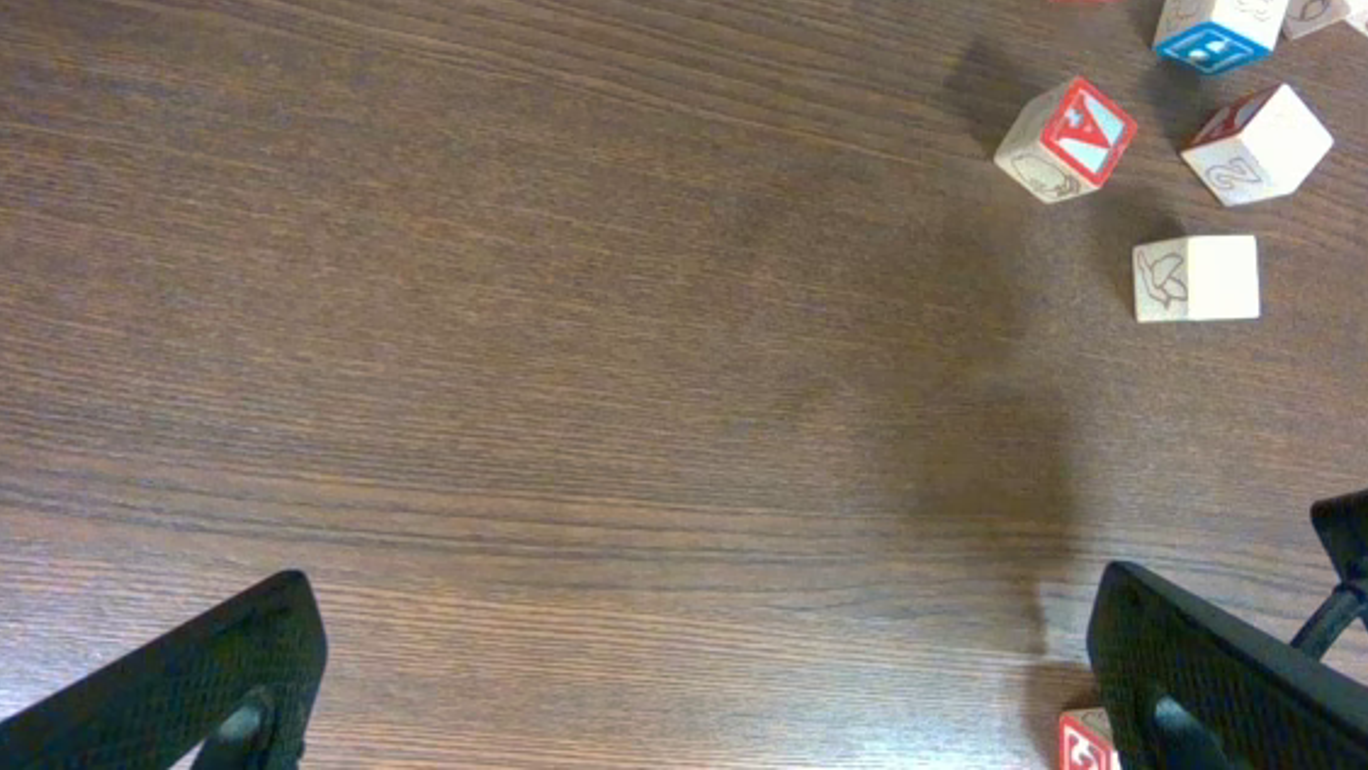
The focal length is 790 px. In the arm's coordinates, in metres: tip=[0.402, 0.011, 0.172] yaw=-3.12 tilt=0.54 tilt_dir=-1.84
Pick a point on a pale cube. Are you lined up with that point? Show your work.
Pale cube: pixel (1199, 273)
Going straight down, the gripper lands at: (617, 459)
Error right in the image ≈ 0.207 m
Error up in the image ≈ 0.070 m
Image right, in the arm's axes = (cos(yaw), sin(yaw)) = (cos(-3.12), sin(-3.12)) = (-1.000, -0.022)
Image up, in the arm's axes = (-sin(yaw), cos(yaw)) = (0.022, -1.000)
Move = error right × image right + error up × image up = 0.207 × (-1.000, -0.022) + 0.070 × (0.022, -1.000) = (-0.205, -0.075) m
Goal = tip + move = (0.402, 0.011) + (-0.205, -0.075) = (0.197, -0.064) m
Distance to move = √((-0.205)² + (-0.075)²) = 0.218 m
Lined up (within 0.02 m)? 0.218 ≥ 0.02, so no
